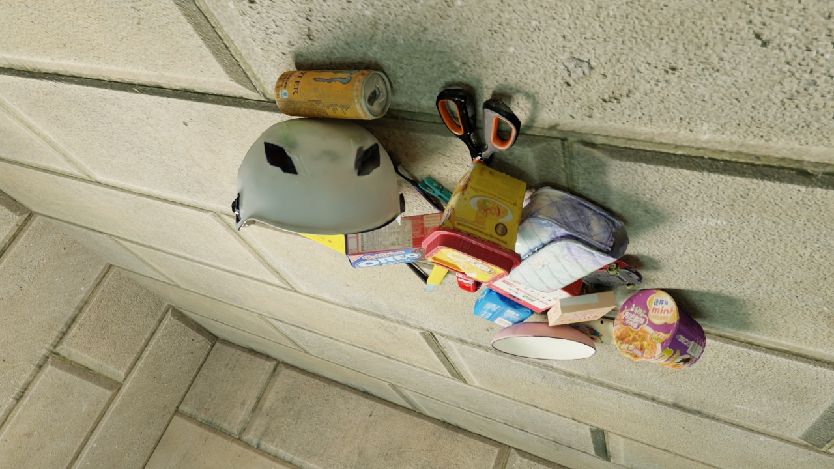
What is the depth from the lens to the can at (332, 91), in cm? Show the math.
Opposite edges: (274, 94), (390, 94)
Actual size across the line of sight ≈ 14.2 cm
Size in pixels = 390 − 274 = 116 px
Focal length ≈ 600 px
Depth = focal length × actual size / size in pixels = 600 × 14.2 / 116 = 73.4 cm
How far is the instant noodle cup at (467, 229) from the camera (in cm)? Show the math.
Opposite edges: (504, 173), (458, 273)
Actual size across the line of sight ≈ 14.2 cm
Size in pixels = √((504 − 458)² + (273 − 173)²) = 110 px
Depth = focal length × actual size / size in pixels = 600 × 14.2 / 110 = 77.5 cm
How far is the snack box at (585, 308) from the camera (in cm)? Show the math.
Opposite edges: (547, 314), (616, 303)
Actual size across the line of sight ≈ 11.2 cm
Size in pixels = √((616 − 547)² + (314 − 303)²) = 70 px
Depth = focal length × actual size / size in pixels = 600 × 11.2 / 70 = 96.0 cm
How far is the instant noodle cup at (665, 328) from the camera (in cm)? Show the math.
Opposite edges: (612, 332), (704, 332)
Actual size across the line of sight ≈ 14.0 cm
Size in pixels = 704 − 612 = 92 px
Depth = focal length × actual size / size in pixels = 600 × 14.0 / 92 = 91.3 cm
